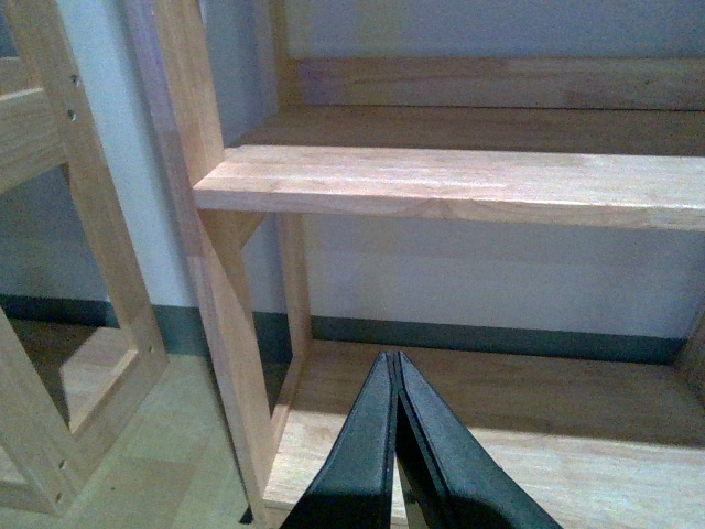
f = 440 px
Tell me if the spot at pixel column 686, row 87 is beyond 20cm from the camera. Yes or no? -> Yes.
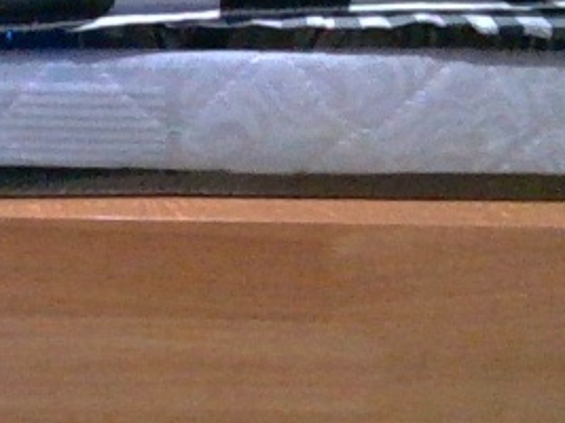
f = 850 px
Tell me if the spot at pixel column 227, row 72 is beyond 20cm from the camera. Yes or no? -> Yes.
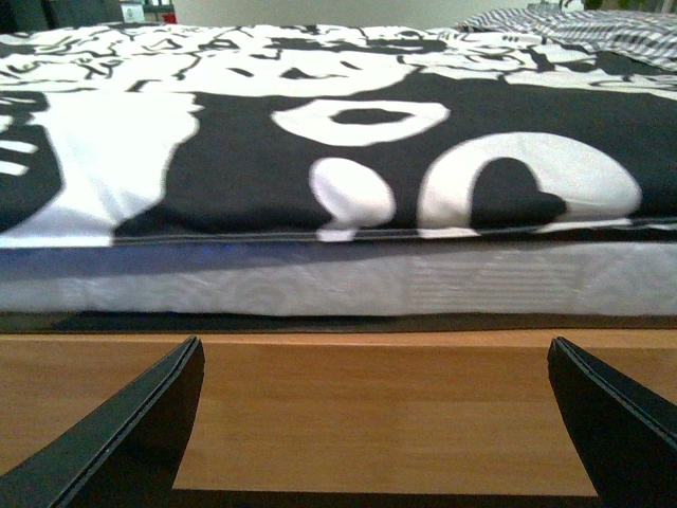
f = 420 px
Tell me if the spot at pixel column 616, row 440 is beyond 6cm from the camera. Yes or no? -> Yes.
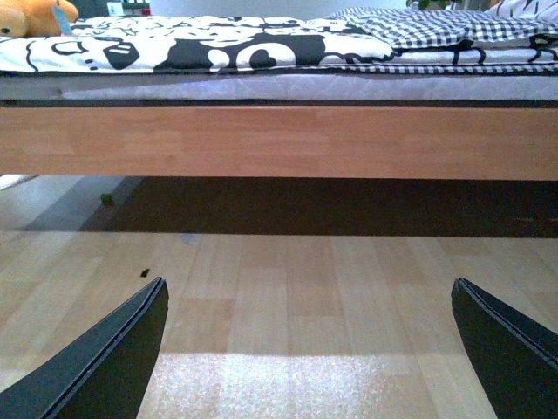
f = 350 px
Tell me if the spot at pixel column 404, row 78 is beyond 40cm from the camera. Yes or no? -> Yes.
